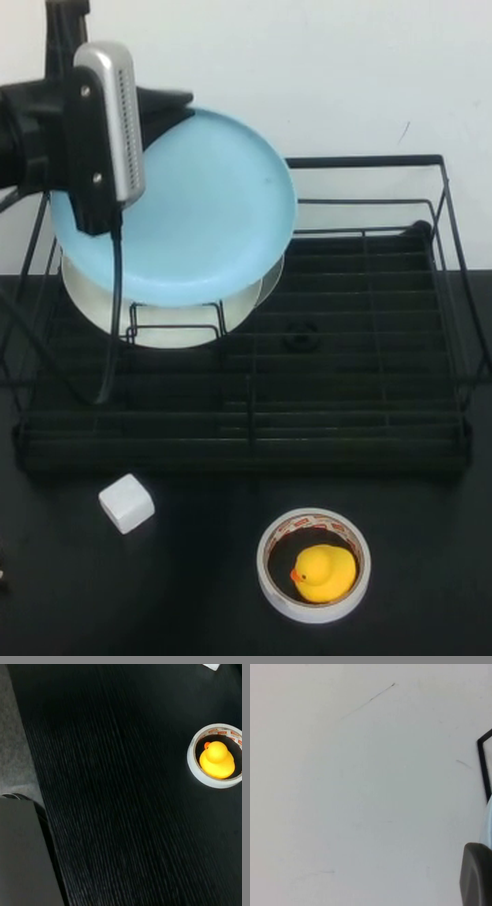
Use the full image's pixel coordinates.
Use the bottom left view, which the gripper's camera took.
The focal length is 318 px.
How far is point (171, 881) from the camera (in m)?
0.42
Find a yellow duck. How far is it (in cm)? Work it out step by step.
Position in the image: (216, 760)
Edge pixels: (201, 753), (235, 766)
Span in the image = √((235 − 201)² + (766 − 753)²) = 36 px
Physical span ≈ 5.1 cm
Distance from the camera = focal length × physical span / span in the image = 318 × 5.1 / 36 = 45.0 cm
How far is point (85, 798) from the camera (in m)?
0.44
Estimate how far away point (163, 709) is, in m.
0.49
